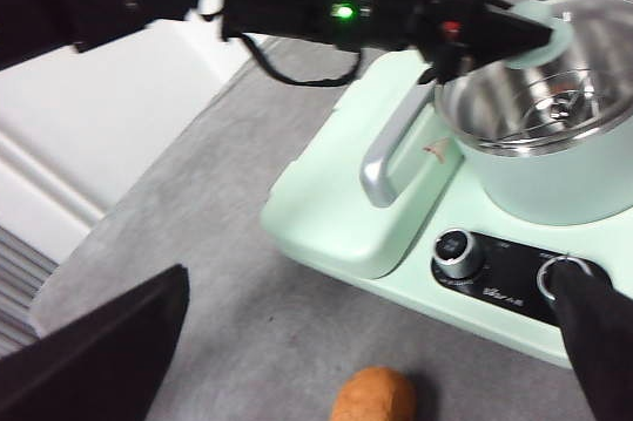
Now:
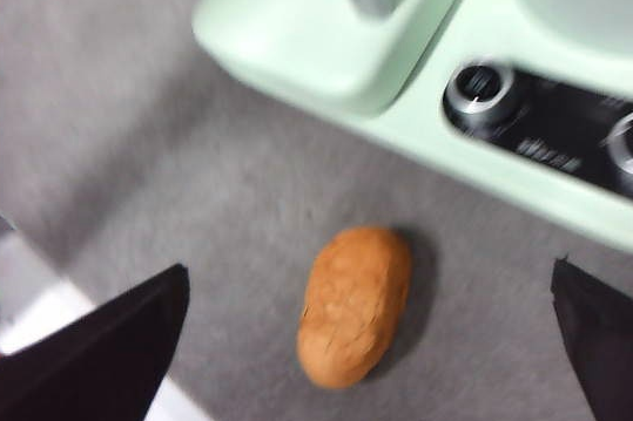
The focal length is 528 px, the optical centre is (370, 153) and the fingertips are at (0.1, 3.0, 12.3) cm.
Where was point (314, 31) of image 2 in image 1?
[342, 215]
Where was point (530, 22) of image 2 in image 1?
[490, 203]
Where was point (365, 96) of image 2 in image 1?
[376, 259]
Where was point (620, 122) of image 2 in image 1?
[546, 264]
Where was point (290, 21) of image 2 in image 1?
[326, 210]
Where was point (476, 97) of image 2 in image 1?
[451, 256]
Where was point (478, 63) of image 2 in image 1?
[453, 230]
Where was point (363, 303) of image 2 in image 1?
out of view
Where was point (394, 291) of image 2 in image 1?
[399, 418]
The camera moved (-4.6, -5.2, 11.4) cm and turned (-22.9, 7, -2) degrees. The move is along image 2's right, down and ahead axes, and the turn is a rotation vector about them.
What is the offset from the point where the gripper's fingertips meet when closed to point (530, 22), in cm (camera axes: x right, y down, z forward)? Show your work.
In image 1: (490, 203)
Lens distortion: small
Without the rotation = (490, 203) rotated by (22.9, -7, 2) degrees = (428, -9)
Disparity in x = 428 - 530 = -102 px
Pixels from centre = 428 - 370 = 58 px
Depth = (focal length × move right - pixels from centre × move ahead) / disparity = (528 × (-4.6) - 58 × 11.4) / (-102) = (-2428.8 - 661.2) / (-102) = -3090 / (-102) = 30.3 cm
Right of the camera = (x - centre x) × depth / focal length = (530 - 370) × 30.3 / 528 = 9.2 cm
Down from the camera = (y - centre y) × depth / focal length = (22 - 153) × 30.3 / 528 = -7.5 cm
From the fingertips = (right, down, depth) - fingertips = (9.2, -7.5, 30.3) - (0.1, 3.0, 12.3) = (9.1, -10.5, 18.0) cm
Between the fingers? no
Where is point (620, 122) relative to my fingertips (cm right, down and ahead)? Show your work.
In image 1: (546, 264)
Lens distortion: small
Without the rotation = (546, 264) rotated by (22.9, -7, 2) degrees = (475, 55)
Disparity in x = 475 - 620 = -145 px
Pixels from centre = 475 - 370 = 105 px
Depth = (focal length × move right - pixels from centre × move ahead) / disparity = (528 × (-4.6) - 105 × 11.4) / (-145) = (-2428.8 - 1197) / (-145) = -3625.8 / (-145) = 25.0 cm
Right of the camera = (x - centre x) × depth / focal length = (620 - 370) × 25.0 / 528 = 11.8 cm
Down from the camera = (y - centre y) × depth / focal length = (122 - 153) × 25.0 / 528 = -1.5 cm
From the fingertips = (right, down, depth) - fingertips = (11.8, -1.5, 25.0) - (0.1, 3.0, 12.3) = (11.7, -4.5, 12.7) cm
Between the fingers? no
